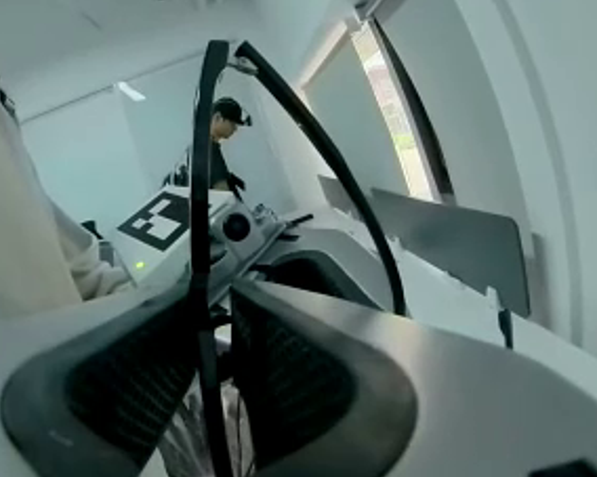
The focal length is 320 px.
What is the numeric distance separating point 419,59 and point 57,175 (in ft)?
9.933

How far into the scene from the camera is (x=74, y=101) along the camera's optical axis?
7.327 feet

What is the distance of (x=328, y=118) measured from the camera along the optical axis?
231.1 cm

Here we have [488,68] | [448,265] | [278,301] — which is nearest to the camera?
[278,301]

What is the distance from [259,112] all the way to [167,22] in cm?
123.8

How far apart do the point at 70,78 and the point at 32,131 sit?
0.664 m

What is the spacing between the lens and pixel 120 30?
2125 mm

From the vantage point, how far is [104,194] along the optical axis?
8.359 ft

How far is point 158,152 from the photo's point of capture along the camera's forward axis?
2549 millimetres

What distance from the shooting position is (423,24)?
0.948 meters

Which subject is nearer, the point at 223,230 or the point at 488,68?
the point at 223,230

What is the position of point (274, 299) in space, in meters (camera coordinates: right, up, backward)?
(-0.007, -0.019, -0.104)

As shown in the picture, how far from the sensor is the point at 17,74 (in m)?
1.975

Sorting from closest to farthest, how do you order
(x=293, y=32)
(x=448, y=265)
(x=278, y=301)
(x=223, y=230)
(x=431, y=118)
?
(x=278, y=301)
(x=223, y=230)
(x=448, y=265)
(x=431, y=118)
(x=293, y=32)

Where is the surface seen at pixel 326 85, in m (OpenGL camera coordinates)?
(0.235, 1.026, -2.038)

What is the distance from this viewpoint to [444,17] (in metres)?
0.847

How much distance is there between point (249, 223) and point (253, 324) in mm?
114

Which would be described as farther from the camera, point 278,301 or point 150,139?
point 150,139

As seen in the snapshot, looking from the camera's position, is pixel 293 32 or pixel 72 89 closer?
pixel 293 32

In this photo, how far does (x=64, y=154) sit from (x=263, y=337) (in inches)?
125.43

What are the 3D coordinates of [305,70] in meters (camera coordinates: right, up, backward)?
(0.099, 1.181, -2.084)

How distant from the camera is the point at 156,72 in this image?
2.335m

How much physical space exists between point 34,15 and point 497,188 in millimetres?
3766
